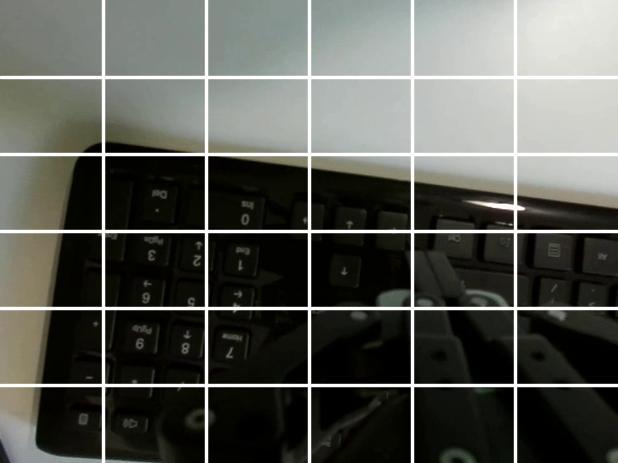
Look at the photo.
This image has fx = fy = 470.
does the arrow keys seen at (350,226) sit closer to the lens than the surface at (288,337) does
Nope.
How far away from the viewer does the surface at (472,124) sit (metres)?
Approximately 0.225 m.
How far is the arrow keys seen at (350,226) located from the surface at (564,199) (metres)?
Approximately 0.111 m.
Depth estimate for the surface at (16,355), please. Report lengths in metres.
Approximately 0.226 m.
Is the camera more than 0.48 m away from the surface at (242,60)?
Nope.
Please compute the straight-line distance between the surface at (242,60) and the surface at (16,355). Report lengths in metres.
Approximately 0.171 m.
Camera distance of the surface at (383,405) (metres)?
Approximately 0.093 m.
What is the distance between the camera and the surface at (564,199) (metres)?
Approximately 0.228 m.
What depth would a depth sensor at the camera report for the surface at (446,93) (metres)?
Approximately 0.223 m.
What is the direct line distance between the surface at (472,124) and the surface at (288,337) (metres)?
Approximately 0.160 m.
